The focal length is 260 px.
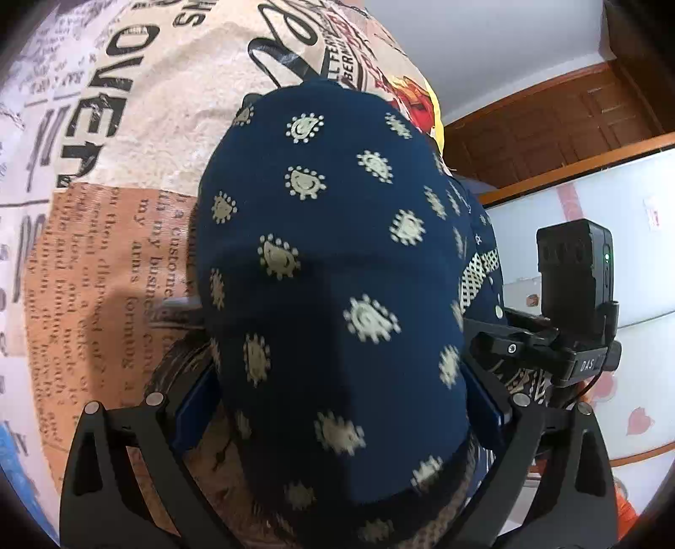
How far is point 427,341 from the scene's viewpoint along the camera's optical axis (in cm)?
6.4

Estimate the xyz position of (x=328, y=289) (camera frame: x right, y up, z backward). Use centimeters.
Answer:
(-0.3, -0.4, -6.3)

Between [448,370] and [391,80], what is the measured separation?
37.1 cm

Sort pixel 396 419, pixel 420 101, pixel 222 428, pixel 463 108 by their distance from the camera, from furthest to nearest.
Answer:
pixel 463 108
pixel 420 101
pixel 222 428
pixel 396 419

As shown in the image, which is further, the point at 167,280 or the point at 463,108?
the point at 463,108

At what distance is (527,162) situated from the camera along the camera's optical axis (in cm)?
136.9

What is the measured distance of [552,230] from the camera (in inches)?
6.42

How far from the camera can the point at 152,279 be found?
10.5 cm

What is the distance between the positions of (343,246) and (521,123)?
2183 millimetres

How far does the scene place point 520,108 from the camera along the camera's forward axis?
4.301 feet

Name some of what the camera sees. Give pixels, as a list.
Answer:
- newspaper-print blanket [126, 139]

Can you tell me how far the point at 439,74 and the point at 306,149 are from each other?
1981mm

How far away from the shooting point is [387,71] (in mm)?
282

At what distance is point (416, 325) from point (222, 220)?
0.226ft

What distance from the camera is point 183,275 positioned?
115 mm

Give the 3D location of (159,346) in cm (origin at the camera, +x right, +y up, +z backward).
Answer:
(-8.8, -3.7, -10.1)

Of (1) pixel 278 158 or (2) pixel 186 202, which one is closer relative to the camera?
(1) pixel 278 158

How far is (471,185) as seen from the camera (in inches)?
58.49
